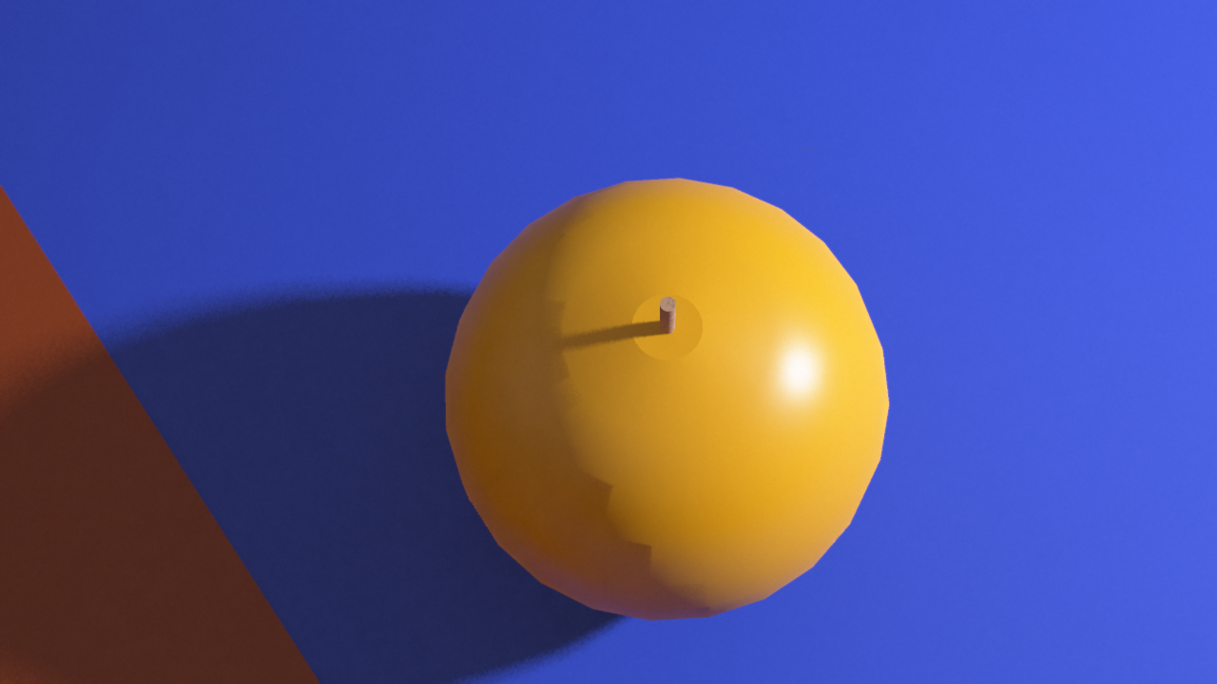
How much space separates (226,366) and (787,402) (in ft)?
0.44

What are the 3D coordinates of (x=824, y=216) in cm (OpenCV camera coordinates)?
(4.7, -2.7, 35.3)

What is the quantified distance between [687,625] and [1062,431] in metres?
0.09

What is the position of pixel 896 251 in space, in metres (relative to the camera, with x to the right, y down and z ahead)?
(0.062, -0.019, 0.350)

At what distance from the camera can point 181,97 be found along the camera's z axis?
0.37m

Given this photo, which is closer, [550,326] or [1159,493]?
[550,326]

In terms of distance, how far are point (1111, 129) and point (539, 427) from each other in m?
0.16

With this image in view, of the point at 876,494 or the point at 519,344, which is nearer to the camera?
the point at 519,344

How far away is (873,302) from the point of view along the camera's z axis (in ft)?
1.14

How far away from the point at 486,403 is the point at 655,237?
0.131 ft

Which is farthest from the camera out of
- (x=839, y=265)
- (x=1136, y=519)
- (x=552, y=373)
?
(x=1136, y=519)

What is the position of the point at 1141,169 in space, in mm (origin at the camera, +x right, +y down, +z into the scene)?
(116, -38, 355)

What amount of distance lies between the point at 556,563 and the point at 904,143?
136 mm

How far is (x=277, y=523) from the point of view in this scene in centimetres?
33.3

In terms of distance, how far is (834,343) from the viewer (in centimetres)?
27.4

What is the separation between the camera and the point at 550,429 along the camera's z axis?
0.27m

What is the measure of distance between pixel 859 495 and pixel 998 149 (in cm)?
10.8

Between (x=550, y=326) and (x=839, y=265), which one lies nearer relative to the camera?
(x=550, y=326)

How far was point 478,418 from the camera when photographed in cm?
27.8

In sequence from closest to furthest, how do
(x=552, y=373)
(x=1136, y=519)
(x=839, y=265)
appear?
(x=552, y=373)
(x=839, y=265)
(x=1136, y=519)

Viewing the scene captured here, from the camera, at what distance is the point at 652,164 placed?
35.8 cm

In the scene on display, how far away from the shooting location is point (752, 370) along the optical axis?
265 mm

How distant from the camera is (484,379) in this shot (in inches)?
10.89
